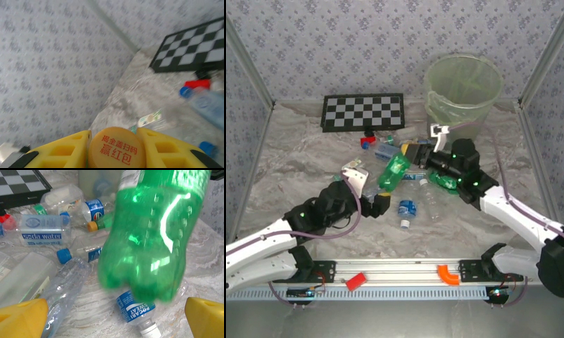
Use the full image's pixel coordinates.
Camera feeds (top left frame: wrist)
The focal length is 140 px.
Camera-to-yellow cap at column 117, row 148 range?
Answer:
68 millimeters
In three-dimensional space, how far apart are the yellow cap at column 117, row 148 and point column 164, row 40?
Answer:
606 millimeters
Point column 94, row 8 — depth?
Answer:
732 millimeters
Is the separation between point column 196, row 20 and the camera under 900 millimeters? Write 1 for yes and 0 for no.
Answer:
1
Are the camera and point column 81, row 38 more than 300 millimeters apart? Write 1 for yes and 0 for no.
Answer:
1
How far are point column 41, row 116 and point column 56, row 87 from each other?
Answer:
155 millimeters
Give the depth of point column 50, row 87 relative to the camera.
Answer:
656 millimeters
